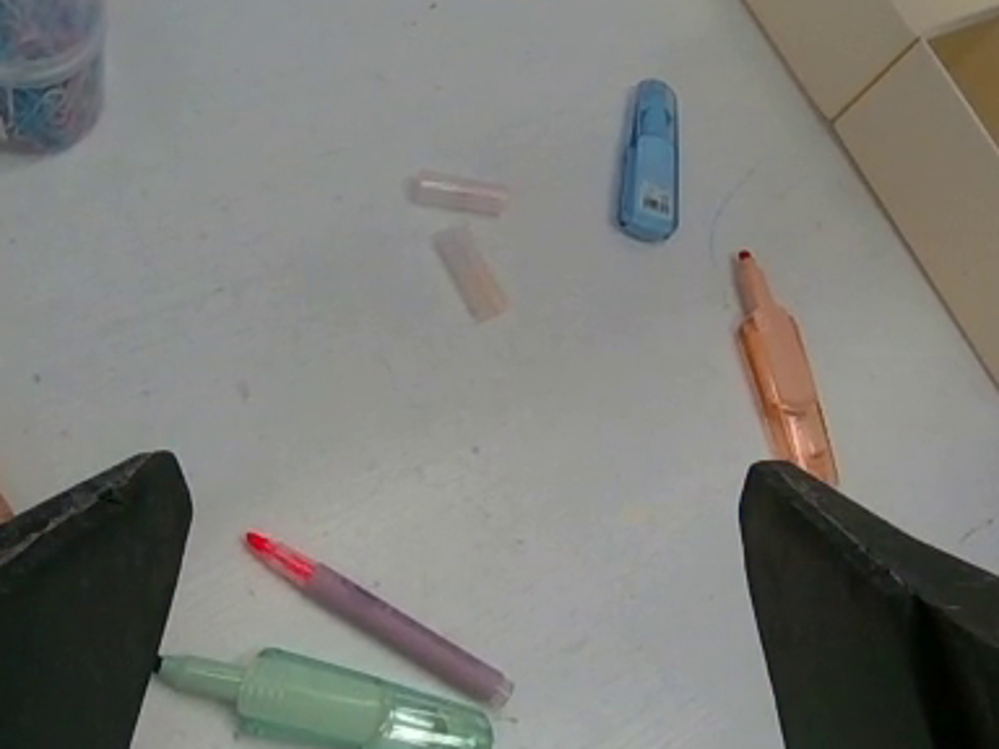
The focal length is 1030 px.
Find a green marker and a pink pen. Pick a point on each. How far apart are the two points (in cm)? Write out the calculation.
Green marker: at (287, 695), depth ≈ 32.3 cm
Pink pen: at (344, 596), depth ≈ 34.7 cm
Difference in the image plane ≈ 3.0 cm
Depth difference = 34.7 − 32.3 = 2.4 cm
Total distance = √(difference in the image plane² + depth difference²) = √(3.0² + 2.4²) = 3.8 cm
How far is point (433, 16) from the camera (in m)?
0.465
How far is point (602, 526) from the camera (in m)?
0.396
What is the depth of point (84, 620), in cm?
11.7
